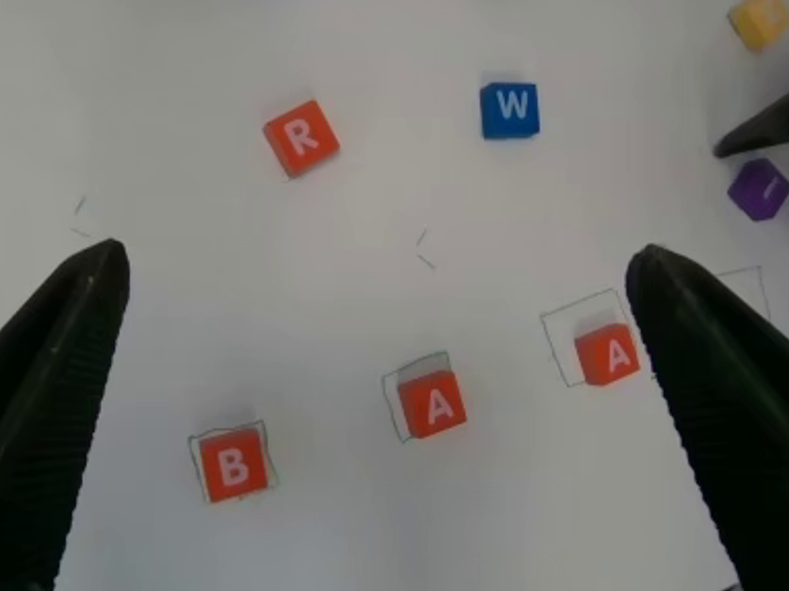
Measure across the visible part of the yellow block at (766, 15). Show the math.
True span ≈ 3.7 cm
Endpoints: (738, 34), (786, 2)
Apparent span = √((786 − 738)² + (34 − 2)²) = 58 px
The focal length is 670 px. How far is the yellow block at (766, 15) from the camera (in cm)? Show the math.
Depth = focal length × true span ÷ apparent span = 670 × 3.7 ÷ 58 = 42.7 cm
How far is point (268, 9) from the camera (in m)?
0.36
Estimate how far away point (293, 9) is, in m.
0.36
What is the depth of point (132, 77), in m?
0.34
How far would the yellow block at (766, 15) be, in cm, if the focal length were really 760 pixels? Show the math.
Depth = focal length × true span ÷ apparent span = 760 × 3.7 ÷ 58 = 48.5 cm
